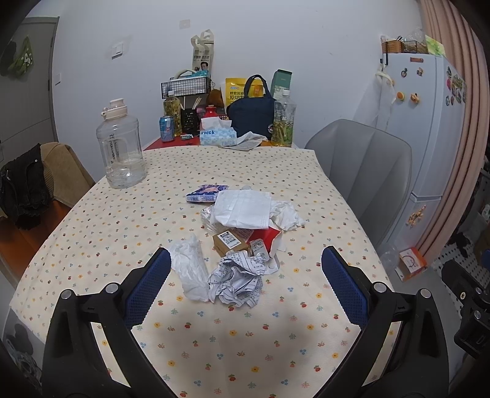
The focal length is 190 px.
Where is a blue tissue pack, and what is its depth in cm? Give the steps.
Pixel: (220, 136)
Endpoints: (199, 136), (236, 136)
Size in the image = 236 - 199 = 37 px
Actual size ≈ 13.8 cm
Distance from the camera = focal length * actual size / size in the image = 190 * 13.8 / 37 = 70.9 cm
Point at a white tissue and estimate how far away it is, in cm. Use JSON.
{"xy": [186, 254], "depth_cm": 21.1}
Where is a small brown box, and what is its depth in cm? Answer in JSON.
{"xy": [227, 241], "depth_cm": 25.9}
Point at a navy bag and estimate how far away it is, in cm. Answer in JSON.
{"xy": [252, 115], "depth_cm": 74.8}
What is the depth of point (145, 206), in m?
0.364
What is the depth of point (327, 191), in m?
0.446
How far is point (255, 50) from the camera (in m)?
0.857
